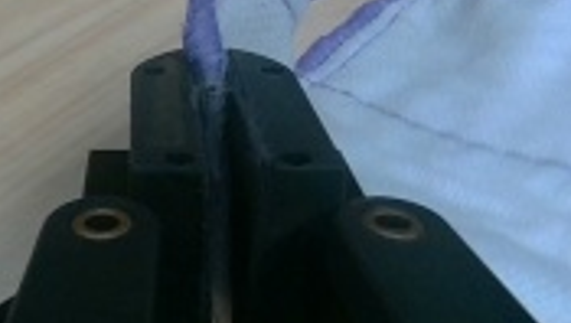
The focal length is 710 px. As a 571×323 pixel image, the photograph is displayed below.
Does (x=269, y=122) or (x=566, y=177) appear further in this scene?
(x=566, y=177)

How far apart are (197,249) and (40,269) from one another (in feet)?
0.070

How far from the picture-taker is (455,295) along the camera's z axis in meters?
0.068

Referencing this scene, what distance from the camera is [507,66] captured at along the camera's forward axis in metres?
0.188

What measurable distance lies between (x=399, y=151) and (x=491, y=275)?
0.107 m

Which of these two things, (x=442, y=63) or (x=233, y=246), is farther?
(x=442, y=63)

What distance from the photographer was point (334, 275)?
76 mm

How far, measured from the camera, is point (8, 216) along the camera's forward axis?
6.25 inches

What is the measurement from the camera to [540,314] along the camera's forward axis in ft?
0.495

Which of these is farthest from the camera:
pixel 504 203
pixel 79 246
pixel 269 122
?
pixel 504 203

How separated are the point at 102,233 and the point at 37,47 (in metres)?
0.124

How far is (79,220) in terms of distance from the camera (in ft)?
0.238

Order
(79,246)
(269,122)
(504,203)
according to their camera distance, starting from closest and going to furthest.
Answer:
1. (79,246)
2. (269,122)
3. (504,203)

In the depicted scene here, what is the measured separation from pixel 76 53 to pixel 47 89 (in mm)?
13

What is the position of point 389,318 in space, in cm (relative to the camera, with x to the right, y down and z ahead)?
(0.8, 1.3, 6.5)

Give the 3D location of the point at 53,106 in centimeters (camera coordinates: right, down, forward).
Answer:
(-5.9, -1.4, 17.3)

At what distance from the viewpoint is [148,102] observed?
0.095 meters

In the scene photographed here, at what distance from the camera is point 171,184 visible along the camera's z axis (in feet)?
0.263

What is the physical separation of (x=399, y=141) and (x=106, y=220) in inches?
4.52

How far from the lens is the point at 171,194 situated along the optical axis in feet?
0.264

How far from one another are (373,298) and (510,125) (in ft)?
0.411

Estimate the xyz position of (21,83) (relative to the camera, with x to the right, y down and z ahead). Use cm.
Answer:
(-6.8, -2.0, 17.4)
